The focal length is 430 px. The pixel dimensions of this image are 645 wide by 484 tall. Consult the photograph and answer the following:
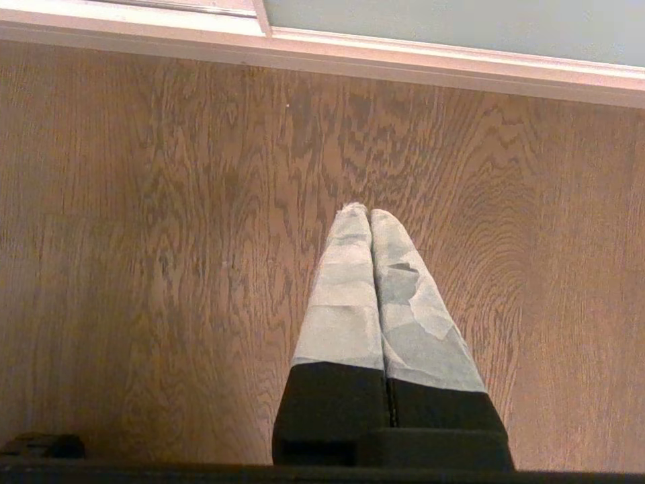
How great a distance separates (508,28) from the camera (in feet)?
1.454

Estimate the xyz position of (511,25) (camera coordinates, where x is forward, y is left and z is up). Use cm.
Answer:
(43.6, -19.4, 22.2)

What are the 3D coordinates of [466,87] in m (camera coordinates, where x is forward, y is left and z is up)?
(0.586, -0.198, 0.212)

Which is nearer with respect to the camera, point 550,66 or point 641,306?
point 550,66

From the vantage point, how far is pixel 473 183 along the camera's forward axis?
1.965ft

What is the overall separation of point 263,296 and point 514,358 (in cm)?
37.1

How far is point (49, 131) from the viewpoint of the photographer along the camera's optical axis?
590 mm

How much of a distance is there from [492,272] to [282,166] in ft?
1.081

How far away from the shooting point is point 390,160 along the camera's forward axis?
23.49 inches

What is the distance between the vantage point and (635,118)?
1.963ft

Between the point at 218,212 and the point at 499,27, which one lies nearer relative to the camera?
the point at 499,27

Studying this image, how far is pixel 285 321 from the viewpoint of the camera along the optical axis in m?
0.602

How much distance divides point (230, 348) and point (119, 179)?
27.9 centimetres

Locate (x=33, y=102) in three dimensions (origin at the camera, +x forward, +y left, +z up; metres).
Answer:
(0.588, 0.395, 0.191)

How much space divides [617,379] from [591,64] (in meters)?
0.441

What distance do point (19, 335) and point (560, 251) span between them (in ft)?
2.521

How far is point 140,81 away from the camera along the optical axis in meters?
0.590

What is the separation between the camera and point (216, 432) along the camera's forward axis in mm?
603

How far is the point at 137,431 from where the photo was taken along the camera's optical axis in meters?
0.601

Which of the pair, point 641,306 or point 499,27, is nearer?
point 499,27

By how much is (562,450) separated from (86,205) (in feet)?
2.506
